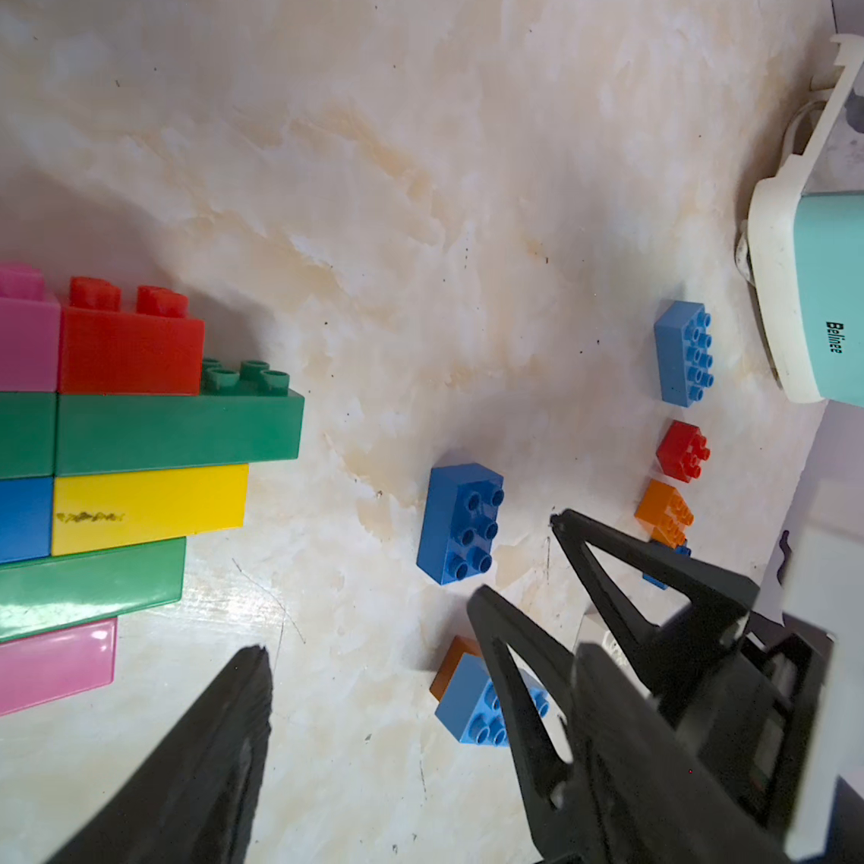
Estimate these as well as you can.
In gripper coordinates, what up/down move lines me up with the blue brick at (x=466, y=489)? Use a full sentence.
The up/down offset of the blue brick at (x=466, y=489) from the tool axis, in the gripper frame, is 5.4 cm down.
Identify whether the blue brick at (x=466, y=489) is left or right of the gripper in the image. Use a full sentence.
In the photo, the blue brick at (x=466, y=489) is found to the right of the gripper.
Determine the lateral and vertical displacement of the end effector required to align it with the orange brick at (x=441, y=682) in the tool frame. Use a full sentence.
To center the orange brick at (x=441, y=682) on the tool axis, the gripper moves 1.5 cm to the right and 16.4 cm down.
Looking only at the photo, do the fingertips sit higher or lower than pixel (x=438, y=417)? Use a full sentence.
The fingertips are lower in the photo.
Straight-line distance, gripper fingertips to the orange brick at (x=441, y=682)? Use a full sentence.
The orange brick at (x=441, y=682) is located 20.0 cm from the end effector's fingertips.
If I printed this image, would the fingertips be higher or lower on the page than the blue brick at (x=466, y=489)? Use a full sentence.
In the image, the fingertips appear lower than the blue brick at (x=466, y=489).
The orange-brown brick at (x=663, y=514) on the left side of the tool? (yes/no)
no
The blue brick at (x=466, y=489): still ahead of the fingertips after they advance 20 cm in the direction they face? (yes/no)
no
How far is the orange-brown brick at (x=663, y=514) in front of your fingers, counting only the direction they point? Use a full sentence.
The remaining forward travel before the fingers are even with the orange-brown brick at (x=663, y=514) is 23.2 cm.
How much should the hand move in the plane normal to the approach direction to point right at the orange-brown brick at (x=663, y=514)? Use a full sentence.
The sideways and vertical offset from the gripper's axis to the orange-brown brick at (x=663, y=514) is 18.4 cm to the right and 15.6 cm down.
